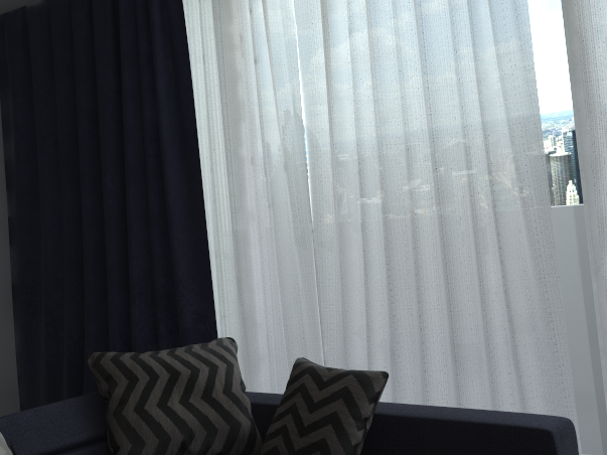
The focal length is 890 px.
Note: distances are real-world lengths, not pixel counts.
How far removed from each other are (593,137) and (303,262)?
1.44m

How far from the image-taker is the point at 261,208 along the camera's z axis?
4205 millimetres

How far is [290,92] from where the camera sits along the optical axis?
4069 millimetres

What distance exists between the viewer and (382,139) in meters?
3.75

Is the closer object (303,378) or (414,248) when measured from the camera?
(303,378)

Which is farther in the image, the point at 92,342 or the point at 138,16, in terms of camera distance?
the point at 92,342

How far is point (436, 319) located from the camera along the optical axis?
3.72 m

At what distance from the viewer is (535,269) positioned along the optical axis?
3.43 m

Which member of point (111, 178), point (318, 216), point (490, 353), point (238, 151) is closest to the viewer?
point (490, 353)

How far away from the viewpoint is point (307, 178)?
403cm

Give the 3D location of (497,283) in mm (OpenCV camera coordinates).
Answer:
(759, 215, 3553)

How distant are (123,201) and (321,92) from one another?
1.36m

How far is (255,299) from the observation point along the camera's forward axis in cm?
429

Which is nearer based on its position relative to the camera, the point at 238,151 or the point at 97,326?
the point at 238,151

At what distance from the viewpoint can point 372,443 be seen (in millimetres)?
3132

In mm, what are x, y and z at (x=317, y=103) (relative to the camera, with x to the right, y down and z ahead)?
(64, -559, 3976)

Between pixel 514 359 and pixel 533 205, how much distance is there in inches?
23.1

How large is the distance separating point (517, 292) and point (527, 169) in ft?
1.54

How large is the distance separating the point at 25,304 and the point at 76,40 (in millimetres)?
1586

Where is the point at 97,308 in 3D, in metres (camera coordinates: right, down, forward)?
(-1.12, 0.44, 4.83)

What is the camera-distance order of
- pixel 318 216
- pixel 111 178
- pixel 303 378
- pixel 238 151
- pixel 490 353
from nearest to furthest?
pixel 303 378, pixel 490 353, pixel 318 216, pixel 238 151, pixel 111 178

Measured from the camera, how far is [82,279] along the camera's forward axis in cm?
495

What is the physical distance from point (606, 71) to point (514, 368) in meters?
1.16
